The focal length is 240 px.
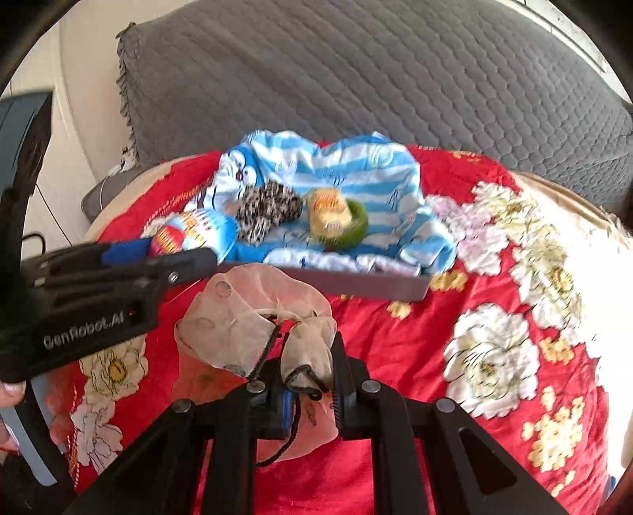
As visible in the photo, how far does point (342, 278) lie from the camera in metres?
0.216

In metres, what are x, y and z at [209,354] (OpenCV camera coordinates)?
(-0.046, 0.034, 0.095)

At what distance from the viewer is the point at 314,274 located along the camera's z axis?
0.222 m

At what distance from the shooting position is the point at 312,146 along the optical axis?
1.144ft

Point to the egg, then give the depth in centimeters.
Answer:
(190, 234), 13.0 centimeters

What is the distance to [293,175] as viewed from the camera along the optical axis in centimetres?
37.0

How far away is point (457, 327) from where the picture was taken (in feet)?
0.611

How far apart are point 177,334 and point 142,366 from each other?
0.177 metres

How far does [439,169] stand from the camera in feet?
1.199

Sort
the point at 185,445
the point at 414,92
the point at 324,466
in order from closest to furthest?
the point at 185,445 → the point at 324,466 → the point at 414,92

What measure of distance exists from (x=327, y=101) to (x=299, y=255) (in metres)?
0.485

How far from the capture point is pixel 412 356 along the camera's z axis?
0.605 feet

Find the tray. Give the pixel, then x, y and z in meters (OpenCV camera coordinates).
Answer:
(376,283), at (0.055, 0.006, 0.212)

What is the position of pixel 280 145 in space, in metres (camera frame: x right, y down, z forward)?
(-0.055, -0.210, 0.346)

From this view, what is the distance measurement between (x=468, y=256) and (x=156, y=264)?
0.937 ft

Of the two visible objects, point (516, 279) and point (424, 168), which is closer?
point (516, 279)

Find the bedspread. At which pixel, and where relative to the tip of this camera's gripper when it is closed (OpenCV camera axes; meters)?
(495,357), offset (0.157, 0.034, 0.033)

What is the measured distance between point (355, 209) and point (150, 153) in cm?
76.5

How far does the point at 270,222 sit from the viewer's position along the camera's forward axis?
0.290 meters

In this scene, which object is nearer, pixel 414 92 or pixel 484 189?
pixel 484 189
